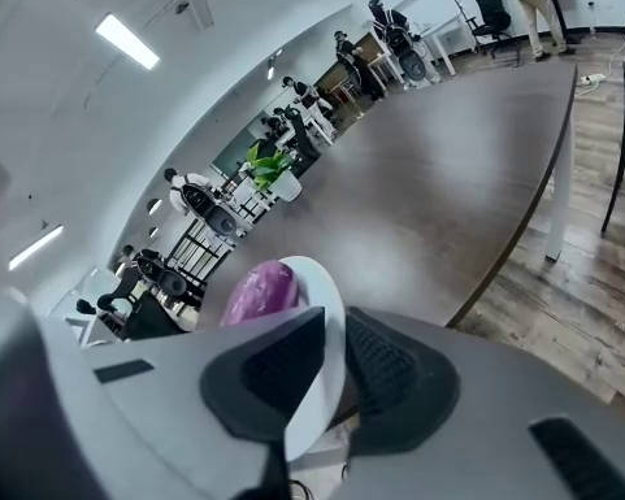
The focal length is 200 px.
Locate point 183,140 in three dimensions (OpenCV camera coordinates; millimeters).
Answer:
(-2542, -1967, 3135)

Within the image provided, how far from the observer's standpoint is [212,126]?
12.571 feet

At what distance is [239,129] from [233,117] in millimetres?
321

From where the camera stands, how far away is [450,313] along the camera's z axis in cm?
16.0

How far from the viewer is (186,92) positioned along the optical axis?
2.606 meters

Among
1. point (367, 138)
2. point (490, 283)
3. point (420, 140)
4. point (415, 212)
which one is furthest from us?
point (367, 138)

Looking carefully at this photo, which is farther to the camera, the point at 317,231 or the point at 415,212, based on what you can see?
the point at 317,231

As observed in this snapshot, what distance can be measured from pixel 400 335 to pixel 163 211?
18.598 ft

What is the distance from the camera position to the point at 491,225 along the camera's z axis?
0.161m

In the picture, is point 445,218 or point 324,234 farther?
point 324,234

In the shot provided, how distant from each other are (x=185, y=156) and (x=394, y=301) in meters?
5.226

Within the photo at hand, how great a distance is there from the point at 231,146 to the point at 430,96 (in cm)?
485.6

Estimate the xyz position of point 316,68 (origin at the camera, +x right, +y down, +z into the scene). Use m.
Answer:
(-0.044, -4.465, 3.656)

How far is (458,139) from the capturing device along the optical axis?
0.839ft

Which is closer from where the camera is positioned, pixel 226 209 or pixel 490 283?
pixel 490 283

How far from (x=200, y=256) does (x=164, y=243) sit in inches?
55.58

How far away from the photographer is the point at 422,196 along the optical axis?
26.0cm

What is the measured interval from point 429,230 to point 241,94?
17.300ft

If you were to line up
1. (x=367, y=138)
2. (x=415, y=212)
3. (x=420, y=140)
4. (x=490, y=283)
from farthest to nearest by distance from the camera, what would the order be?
1. (x=367, y=138)
2. (x=420, y=140)
3. (x=415, y=212)
4. (x=490, y=283)

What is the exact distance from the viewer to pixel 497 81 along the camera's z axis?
22.8cm

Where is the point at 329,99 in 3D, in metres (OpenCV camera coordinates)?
(0.336, -3.790, 4.086)

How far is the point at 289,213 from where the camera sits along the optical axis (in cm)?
64.9

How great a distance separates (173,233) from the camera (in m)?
4.499
